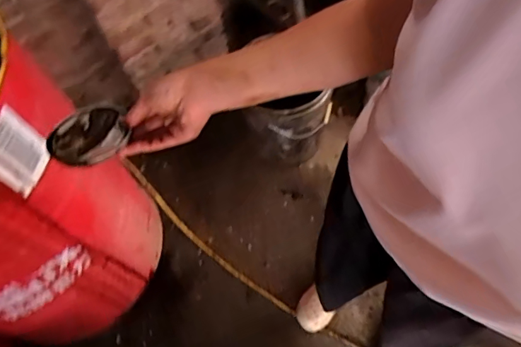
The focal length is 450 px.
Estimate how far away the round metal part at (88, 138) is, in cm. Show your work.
Edges: (49, 135), (131, 135)
True span ~ 9.9 cm
Span in pixels = 131 - 49 = 82 px
Distance = focal length * true span / span in pixels = 450 * 9.9 / 82 = 54.3 cm
